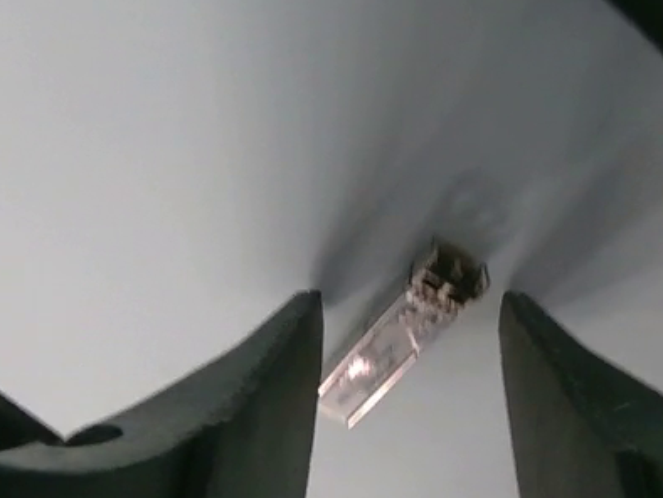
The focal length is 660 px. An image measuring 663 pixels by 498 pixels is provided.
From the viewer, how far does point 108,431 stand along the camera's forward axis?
2.99 inches

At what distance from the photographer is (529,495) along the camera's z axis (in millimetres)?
111

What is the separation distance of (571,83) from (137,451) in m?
0.097

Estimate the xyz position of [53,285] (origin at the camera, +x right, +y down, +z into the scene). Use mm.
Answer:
(-71, 10, 178)

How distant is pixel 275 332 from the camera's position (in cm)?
11.8

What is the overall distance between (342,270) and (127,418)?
7.9 centimetres

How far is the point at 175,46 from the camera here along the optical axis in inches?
5.34

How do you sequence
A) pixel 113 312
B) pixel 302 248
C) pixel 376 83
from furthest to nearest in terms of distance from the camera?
pixel 113 312
pixel 302 248
pixel 376 83

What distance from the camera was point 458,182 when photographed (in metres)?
0.135

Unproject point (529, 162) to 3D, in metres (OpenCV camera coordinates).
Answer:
(0.040, -0.017, 0.129)

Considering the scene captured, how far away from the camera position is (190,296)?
0.169 m

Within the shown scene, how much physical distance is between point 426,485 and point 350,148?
105 millimetres

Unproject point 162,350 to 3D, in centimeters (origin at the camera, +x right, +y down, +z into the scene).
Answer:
(-4.5, 2.8, 18.2)

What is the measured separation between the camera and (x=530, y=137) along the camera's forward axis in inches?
4.98

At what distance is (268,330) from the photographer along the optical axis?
0.120 m

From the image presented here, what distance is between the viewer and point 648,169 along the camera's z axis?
12.3 centimetres

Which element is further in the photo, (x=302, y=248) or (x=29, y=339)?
(x=29, y=339)

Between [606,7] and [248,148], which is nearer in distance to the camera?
[606,7]

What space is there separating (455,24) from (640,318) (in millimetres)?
76

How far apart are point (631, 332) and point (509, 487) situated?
0.063 meters

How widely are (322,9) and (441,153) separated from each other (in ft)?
0.116

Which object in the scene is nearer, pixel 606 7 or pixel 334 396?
pixel 606 7

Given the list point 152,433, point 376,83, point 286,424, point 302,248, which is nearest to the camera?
point 152,433
